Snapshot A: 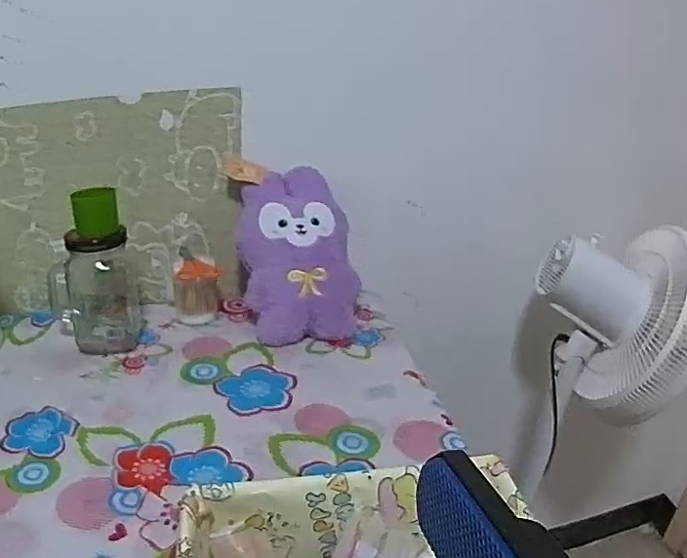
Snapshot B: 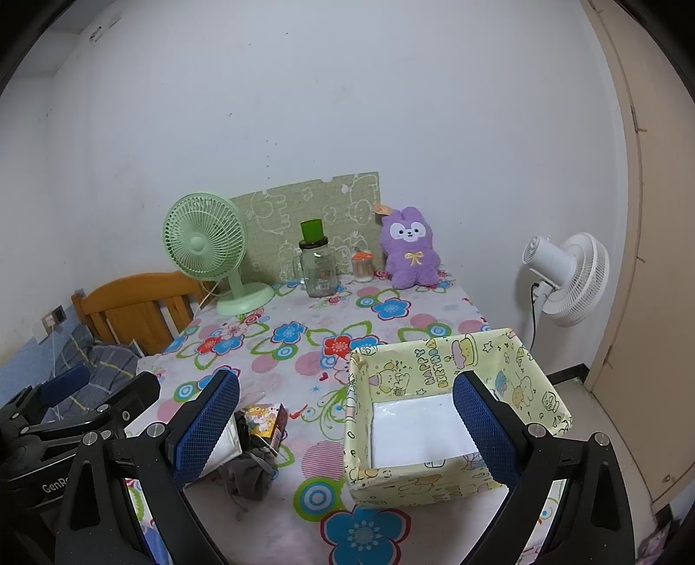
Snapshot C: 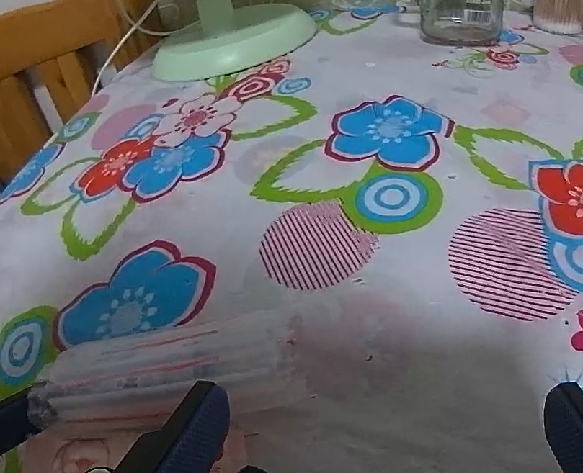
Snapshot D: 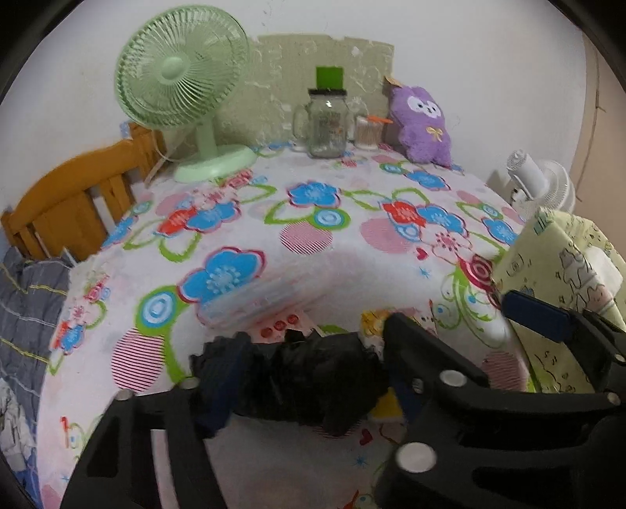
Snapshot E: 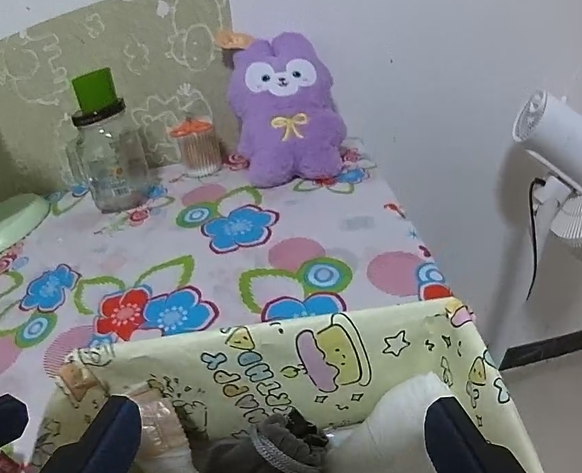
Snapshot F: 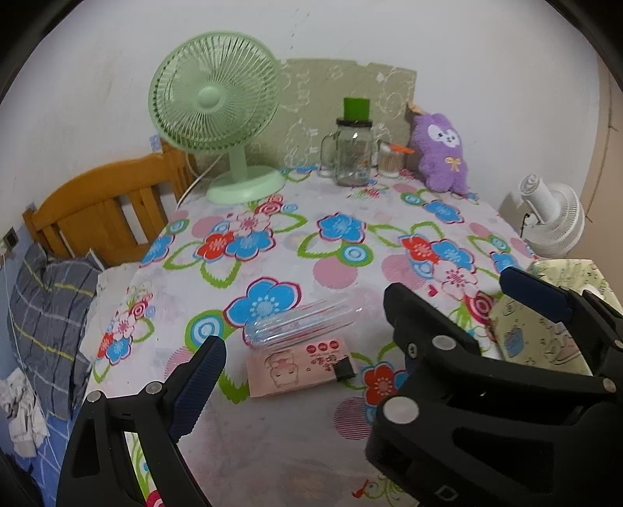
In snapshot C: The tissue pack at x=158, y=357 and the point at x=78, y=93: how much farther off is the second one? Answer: 0.461 m
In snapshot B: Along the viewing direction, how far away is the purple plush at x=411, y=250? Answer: 0.621 m
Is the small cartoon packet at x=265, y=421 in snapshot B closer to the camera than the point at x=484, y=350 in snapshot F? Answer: no
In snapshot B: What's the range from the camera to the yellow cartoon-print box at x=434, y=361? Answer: 0.290 m
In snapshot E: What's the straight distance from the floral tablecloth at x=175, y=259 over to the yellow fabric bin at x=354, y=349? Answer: 0.276 m
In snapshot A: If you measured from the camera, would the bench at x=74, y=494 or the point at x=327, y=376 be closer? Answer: the bench at x=74, y=494
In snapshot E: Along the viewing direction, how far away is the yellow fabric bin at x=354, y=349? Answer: 0.189 m
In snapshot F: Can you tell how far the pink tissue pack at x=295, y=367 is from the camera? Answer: 0.191 m
